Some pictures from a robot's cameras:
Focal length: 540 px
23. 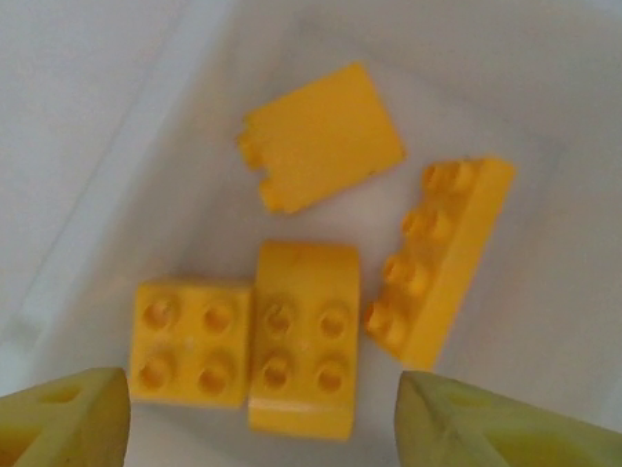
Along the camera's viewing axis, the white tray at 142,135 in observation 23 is 0.11 m out.
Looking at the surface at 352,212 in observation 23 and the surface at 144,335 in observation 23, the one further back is the surface at 352,212 in observation 23.
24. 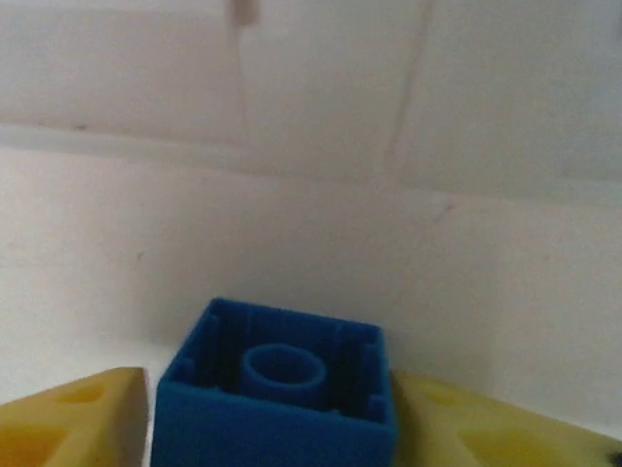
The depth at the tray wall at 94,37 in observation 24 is 0.05 m.
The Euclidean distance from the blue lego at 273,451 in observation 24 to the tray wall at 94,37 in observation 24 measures 0.05 m.
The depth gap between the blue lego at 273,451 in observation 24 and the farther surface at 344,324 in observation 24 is 0.02 m.
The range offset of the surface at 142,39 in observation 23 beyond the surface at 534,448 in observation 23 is 0.11 m.
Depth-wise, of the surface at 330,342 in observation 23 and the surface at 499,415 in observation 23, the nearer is the surface at 499,415 in observation 23.
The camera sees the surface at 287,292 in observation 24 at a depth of 0.10 m.
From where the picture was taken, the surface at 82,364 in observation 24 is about 0.11 m away.
